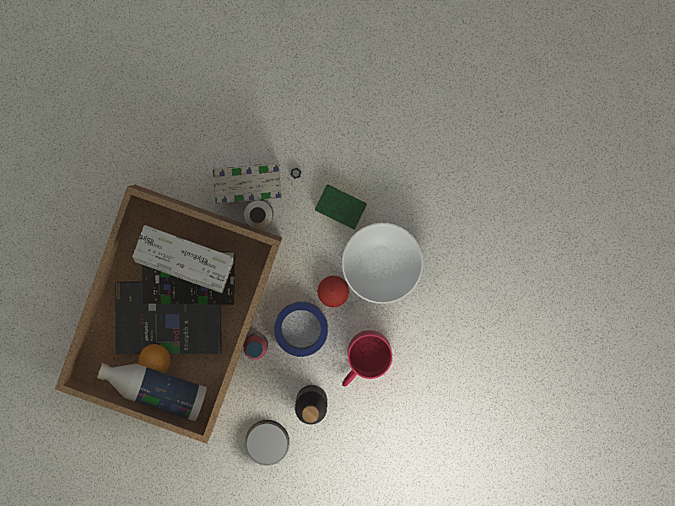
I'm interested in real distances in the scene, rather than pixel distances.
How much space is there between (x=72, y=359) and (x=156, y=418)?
0.626 feet

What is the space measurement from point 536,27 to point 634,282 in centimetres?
52.4

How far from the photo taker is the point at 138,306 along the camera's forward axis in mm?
4350

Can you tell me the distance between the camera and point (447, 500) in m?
4.394

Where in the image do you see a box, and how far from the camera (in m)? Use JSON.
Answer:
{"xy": [183, 259], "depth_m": 4.172}

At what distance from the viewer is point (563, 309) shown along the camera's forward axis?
172.31 inches

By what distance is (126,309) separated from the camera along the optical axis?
4.351 m

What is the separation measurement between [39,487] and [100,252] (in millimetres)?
470

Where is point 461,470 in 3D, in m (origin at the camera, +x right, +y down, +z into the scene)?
(0.240, 0.420, 4.391)

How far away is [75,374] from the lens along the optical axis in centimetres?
437.9

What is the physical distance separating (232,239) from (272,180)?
160mm

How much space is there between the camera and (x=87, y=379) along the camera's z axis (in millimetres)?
4380

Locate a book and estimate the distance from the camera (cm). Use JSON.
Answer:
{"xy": [164, 324], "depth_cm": 435.2}

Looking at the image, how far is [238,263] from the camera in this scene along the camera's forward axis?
4369 millimetres

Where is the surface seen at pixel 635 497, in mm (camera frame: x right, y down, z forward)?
(576, 472, 4394)

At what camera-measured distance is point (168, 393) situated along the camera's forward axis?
4250 millimetres
